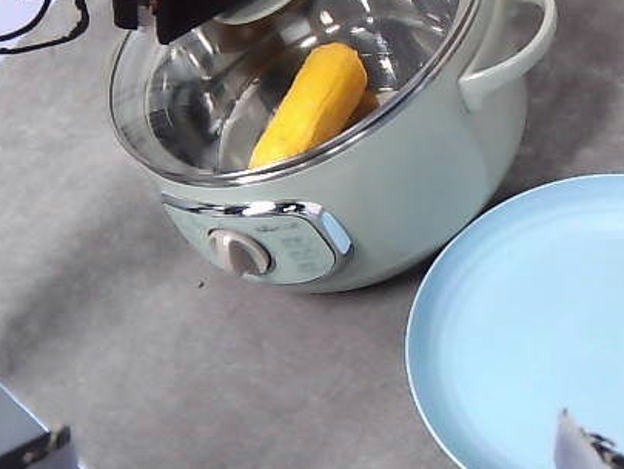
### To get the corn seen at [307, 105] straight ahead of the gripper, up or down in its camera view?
up

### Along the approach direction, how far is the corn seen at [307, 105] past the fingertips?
348 mm

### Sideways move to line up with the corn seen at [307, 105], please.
9 mm left

